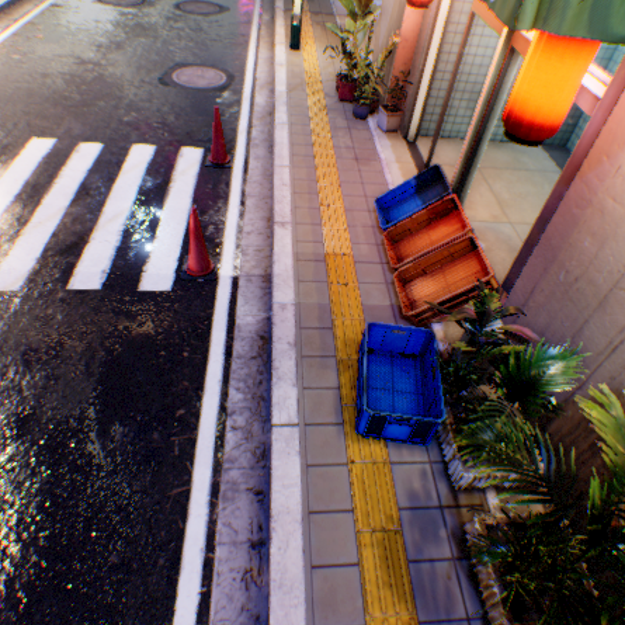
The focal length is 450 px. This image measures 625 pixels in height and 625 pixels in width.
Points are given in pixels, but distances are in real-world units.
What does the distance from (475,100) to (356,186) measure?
280 cm

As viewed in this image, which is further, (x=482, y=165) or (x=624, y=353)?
(x=482, y=165)

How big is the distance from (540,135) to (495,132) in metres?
4.89

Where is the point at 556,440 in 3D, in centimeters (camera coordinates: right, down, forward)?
(189, 98, 348)

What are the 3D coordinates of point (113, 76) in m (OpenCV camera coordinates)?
(-3.85, -4.58, 8.57)

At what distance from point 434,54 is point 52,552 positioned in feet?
23.9

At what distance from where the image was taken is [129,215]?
5776mm

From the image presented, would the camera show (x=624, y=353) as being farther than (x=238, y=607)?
No

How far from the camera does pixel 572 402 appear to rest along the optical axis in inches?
130

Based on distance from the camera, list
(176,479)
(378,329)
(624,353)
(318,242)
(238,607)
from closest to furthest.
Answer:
1. (624,353)
2. (238,607)
3. (176,479)
4. (378,329)
5. (318,242)

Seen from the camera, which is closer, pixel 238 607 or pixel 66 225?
pixel 238 607

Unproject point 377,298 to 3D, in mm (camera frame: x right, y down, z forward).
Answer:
(711, -163, 4874)

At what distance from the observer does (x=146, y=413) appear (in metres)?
3.99

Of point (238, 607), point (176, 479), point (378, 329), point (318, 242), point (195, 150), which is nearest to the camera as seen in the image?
point (238, 607)

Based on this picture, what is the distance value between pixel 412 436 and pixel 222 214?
381 cm

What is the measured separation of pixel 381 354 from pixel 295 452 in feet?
4.16

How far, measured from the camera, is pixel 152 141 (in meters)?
7.07

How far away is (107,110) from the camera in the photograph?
763cm

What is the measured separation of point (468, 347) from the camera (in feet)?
10.2

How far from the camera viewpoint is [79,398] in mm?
4034

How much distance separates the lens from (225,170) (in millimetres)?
6693

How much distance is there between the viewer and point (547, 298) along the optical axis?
11.7 feet

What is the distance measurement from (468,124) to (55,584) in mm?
7968
